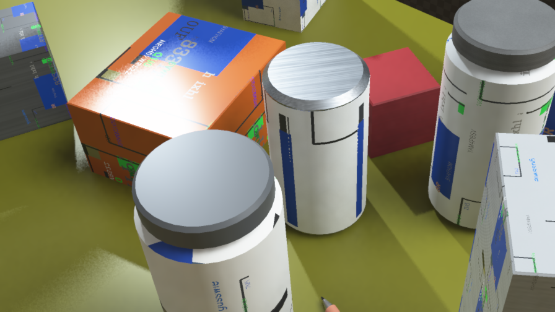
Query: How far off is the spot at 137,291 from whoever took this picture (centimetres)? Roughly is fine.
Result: 46 cm
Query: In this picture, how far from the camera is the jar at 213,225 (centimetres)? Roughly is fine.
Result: 30 cm
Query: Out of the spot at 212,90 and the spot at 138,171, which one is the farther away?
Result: The spot at 212,90
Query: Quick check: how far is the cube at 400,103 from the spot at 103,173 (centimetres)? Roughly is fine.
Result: 23 cm
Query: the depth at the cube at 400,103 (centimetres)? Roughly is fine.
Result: 50 cm
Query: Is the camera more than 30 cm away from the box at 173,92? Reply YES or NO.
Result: YES
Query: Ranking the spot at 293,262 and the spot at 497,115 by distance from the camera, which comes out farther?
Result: The spot at 293,262
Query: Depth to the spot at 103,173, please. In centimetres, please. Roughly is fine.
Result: 53 cm
